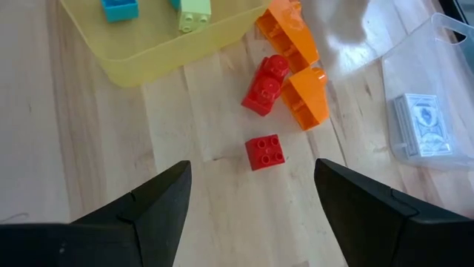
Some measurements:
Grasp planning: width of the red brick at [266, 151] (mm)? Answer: 35 millimetres
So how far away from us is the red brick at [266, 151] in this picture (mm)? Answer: 249 millimetres
